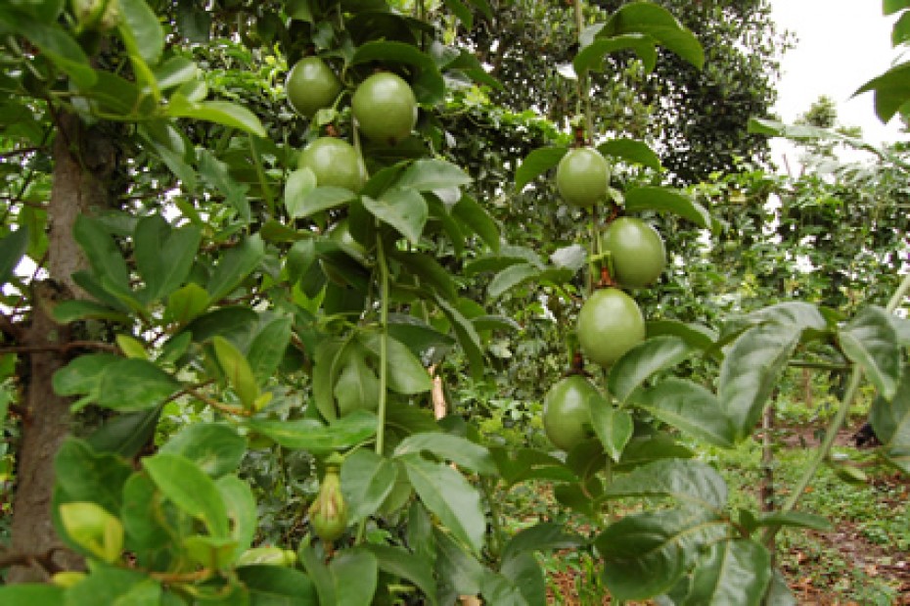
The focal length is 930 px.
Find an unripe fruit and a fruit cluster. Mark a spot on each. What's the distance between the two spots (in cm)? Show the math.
Unripe fruit: at (329, 507), depth ≈ 72.5 cm
Fruit cluster: at (608, 302), depth ≈ 88.8 cm
Offset across the image ≈ 29.2 cm
Depth offset = 88.8 − 72.5 = 16.3 cm
Distance = √(offset across the image² + depth offset²) = √(29.2² + 16.3²) = 33.4 cm
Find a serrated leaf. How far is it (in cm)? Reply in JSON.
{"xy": [674, 484], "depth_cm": 75.9}
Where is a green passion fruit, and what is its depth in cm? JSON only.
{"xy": [609, 326], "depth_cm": 87.9}
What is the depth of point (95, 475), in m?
0.561
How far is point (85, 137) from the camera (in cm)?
84.6
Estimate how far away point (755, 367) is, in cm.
72.5
